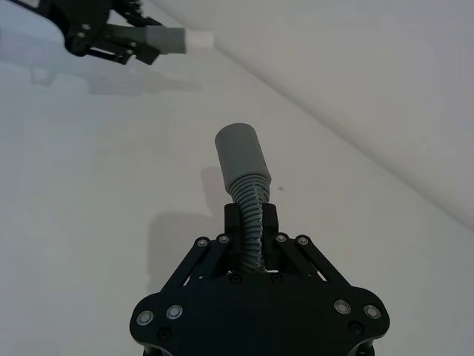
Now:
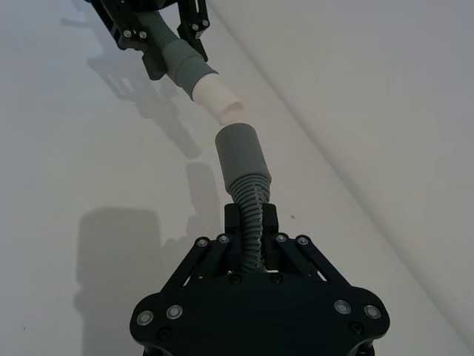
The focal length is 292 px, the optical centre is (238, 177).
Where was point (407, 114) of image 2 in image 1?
[367, 37]
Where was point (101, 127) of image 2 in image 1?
[54, 173]
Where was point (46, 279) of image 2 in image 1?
[39, 343]
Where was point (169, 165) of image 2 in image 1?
[133, 185]
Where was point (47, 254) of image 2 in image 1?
[34, 318]
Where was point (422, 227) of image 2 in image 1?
[420, 147]
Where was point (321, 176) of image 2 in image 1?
[300, 134]
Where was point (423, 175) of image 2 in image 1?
[404, 94]
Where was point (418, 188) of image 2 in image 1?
[404, 109]
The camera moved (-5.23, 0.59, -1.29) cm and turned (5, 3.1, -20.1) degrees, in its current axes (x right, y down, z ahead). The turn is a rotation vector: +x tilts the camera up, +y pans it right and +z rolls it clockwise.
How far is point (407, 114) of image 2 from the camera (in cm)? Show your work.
Match in image 1: (367, 37)
Lens distortion: small
Corrected for the turn = (367, 37) rotated by (-5, -3.1, 20.1) degrees = (379, 116)
Disparity in x = 379 - 407 = -28 px
Pixels from centre = 379 - 238 = 141 px
Depth = (focal length × move right - pixels from centre × move ahead) / disparity = (292 × (-5.23) - 141 × (-1.29)) / (-28) = (-1527.16 - (-181.89)) / (-28) = -1345.27 / (-28) = 48.0 cm
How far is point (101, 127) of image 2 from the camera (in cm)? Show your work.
Match in image 1: (54, 173)
Lens distortion: small
Corrected for the turn = (54, 173) rotated by (-5, -3.1, 20.1) degrees = (42, 131)
Disparity in x = 42 - 101 = -59 px
Pixels from centre = 42 - 238 = -196 px
Depth = (focal length × move right - pixels from centre × move ahead) / disparity = (292 × (-5.23) - (-196) × (-1.29)) / (-59) = (-1527.16 - 252.84) / (-59) = -1780 / (-59) = 30.2 cm
